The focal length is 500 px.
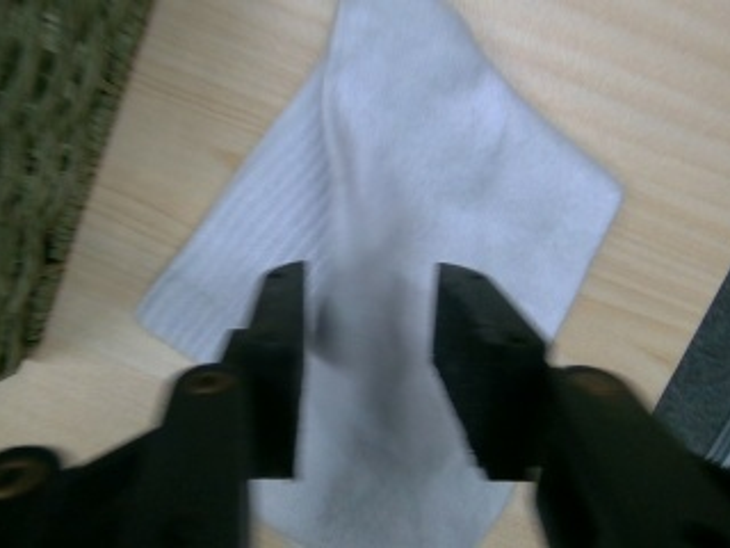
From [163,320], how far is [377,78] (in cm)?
9.2

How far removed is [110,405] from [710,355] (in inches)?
37.64

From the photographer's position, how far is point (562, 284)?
14.1cm

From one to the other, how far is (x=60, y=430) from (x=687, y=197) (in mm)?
196

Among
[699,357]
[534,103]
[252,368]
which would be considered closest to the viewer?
[252,368]

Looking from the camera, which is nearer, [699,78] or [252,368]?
[252,368]

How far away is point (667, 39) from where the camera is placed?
5.30 inches

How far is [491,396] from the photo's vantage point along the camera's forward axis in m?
0.076

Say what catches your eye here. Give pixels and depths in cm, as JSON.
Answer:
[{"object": "table", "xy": [571, 83], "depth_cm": 13.6}]

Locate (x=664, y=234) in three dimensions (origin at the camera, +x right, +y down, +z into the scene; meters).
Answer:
(0.082, -0.011, 0.143)

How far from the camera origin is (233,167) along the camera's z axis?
13.7 centimetres

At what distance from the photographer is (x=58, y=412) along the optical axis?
0.147 m

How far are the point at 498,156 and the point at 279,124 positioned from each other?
0.060 metres

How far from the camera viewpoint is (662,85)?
0.136m

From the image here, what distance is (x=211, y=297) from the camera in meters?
0.142

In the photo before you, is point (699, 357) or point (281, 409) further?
point (699, 357)

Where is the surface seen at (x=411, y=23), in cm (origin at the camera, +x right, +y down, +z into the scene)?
(1.2, -6.6, 13.2)

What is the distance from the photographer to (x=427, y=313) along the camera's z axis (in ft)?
0.432
